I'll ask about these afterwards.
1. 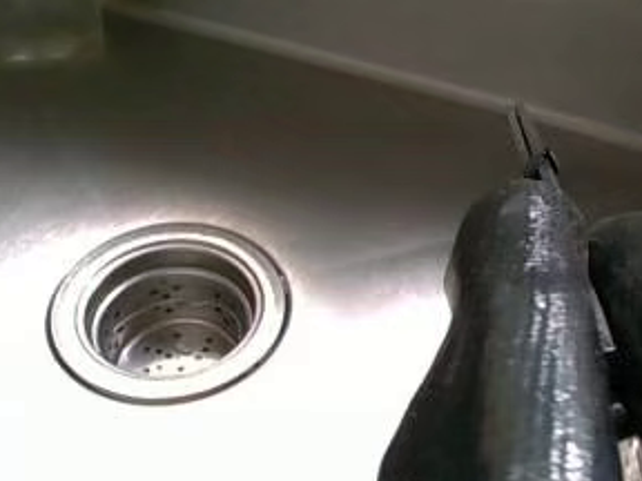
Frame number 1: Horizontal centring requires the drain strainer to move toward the right.
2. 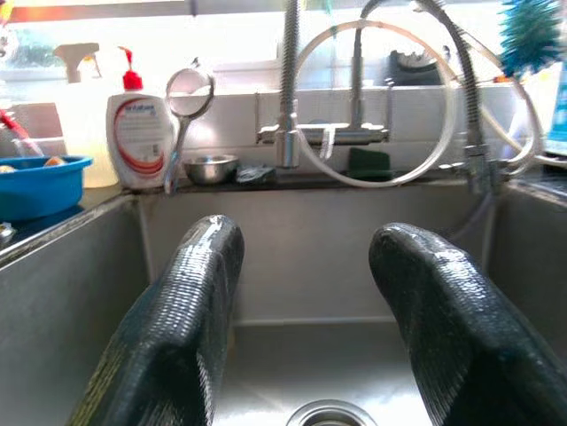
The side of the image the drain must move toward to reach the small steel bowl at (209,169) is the left.
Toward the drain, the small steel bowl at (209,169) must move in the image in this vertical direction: down.
